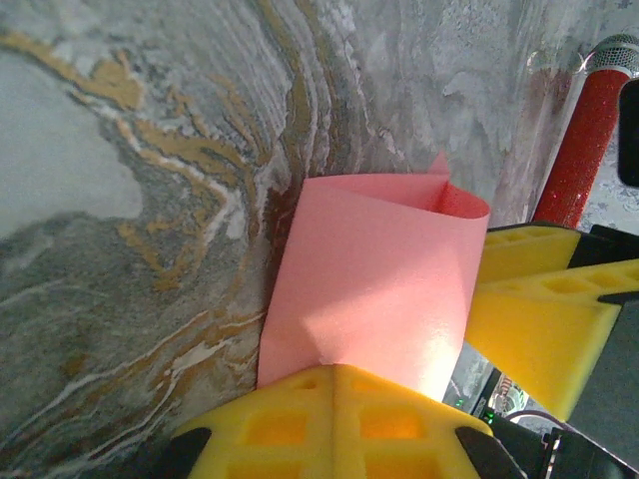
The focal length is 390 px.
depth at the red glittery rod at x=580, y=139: 370 mm
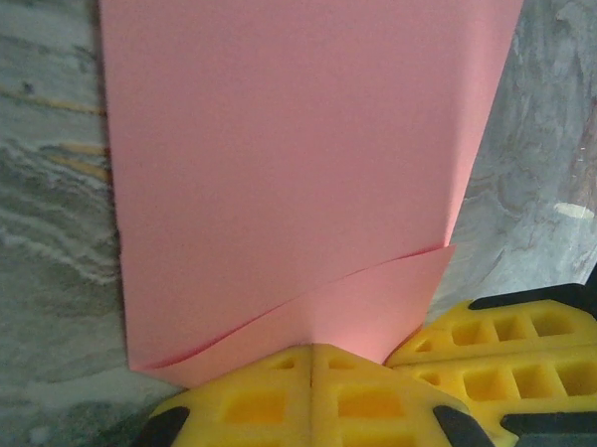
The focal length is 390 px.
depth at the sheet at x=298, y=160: 72 mm
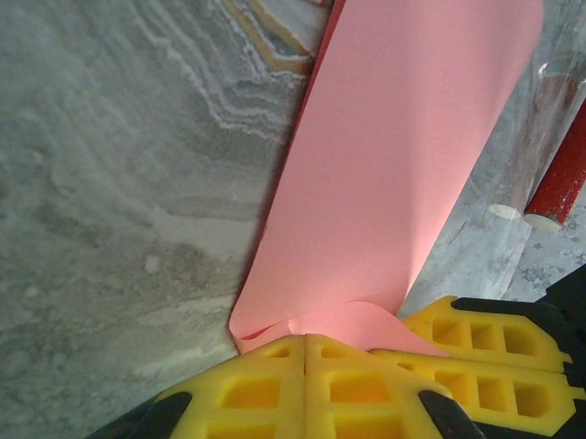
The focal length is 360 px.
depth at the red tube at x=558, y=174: 394 mm
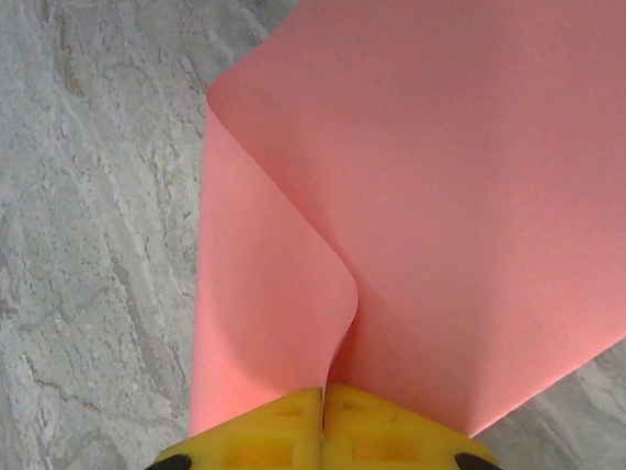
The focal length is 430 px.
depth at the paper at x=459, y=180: 83 mm
